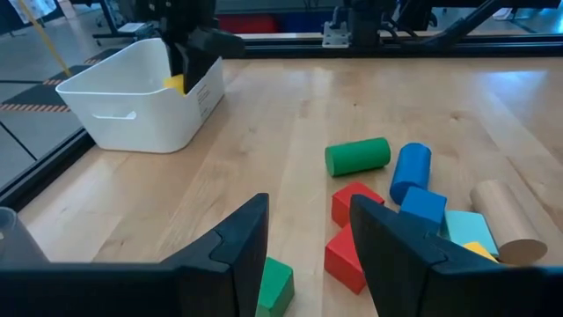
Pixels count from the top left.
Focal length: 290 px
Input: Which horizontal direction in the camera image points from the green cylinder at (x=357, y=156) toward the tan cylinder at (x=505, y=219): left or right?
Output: Right
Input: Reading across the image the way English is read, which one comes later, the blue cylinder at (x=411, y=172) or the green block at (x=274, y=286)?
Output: The blue cylinder
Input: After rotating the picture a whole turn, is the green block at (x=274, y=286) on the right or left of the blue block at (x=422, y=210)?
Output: Left
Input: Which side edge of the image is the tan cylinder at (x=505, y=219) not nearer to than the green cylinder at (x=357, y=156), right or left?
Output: Left
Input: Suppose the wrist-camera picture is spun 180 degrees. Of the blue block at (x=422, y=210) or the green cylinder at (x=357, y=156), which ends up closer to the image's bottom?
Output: The green cylinder
